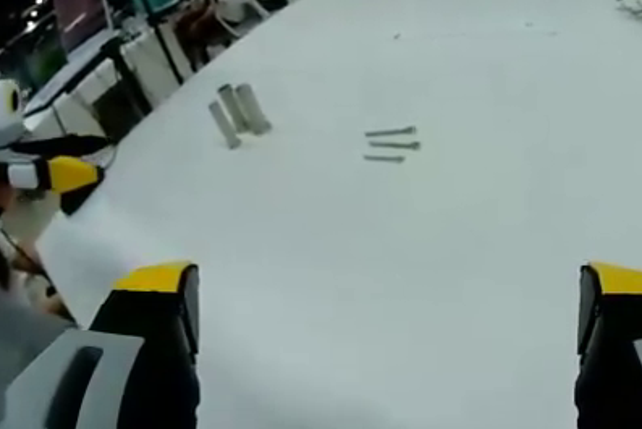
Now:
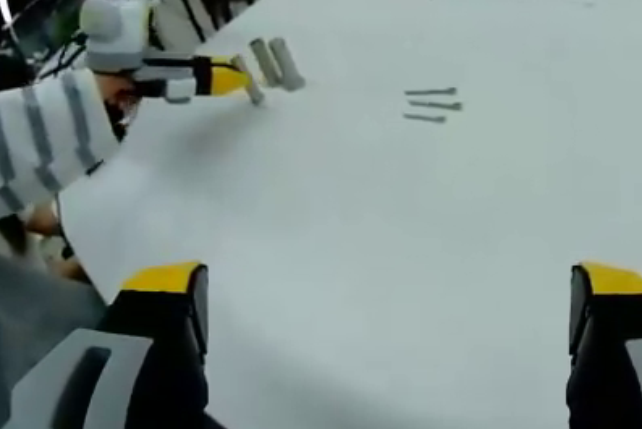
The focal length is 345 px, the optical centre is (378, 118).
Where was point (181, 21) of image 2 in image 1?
[159, 65]
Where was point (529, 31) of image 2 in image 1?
[489, 66]
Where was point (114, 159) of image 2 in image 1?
[92, 202]
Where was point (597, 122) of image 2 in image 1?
[556, 151]
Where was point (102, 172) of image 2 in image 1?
[81, 214]
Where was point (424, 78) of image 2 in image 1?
[385, 119]
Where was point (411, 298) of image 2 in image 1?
[369, 332]
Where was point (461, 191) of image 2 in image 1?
[418, 228]
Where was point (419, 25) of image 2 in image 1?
[382, 66]
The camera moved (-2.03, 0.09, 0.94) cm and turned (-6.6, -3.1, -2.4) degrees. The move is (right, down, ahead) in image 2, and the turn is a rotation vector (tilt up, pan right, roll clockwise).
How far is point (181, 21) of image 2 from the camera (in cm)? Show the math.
Same point in image 1: (159, 65)
Lens distortion: too large to triangulate
Depth ≈ 181.5 cm
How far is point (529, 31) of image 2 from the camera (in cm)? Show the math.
Same point in image 1: (489, 66)
Lens distortion: too large to triangulate
Depth ≈ 38.9 cm
